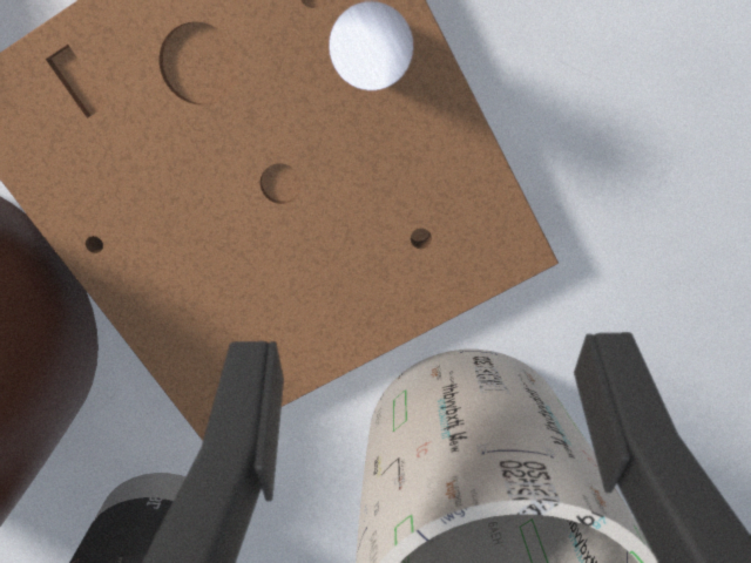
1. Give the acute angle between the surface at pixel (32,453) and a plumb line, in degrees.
1 degree
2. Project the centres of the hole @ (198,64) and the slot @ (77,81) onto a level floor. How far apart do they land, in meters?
0.036 metres
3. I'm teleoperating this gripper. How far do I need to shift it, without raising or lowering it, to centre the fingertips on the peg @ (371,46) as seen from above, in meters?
0.060 metres
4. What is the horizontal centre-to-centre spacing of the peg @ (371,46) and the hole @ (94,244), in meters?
0.106 metres
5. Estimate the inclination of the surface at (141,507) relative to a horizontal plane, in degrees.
90 degrees
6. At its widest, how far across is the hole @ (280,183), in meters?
0.013 metres
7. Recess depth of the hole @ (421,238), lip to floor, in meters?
0.009 metres
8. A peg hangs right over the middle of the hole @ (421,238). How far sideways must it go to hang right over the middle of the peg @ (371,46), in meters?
0.060 metres
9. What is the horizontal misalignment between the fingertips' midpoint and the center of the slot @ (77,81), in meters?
0.108 metres
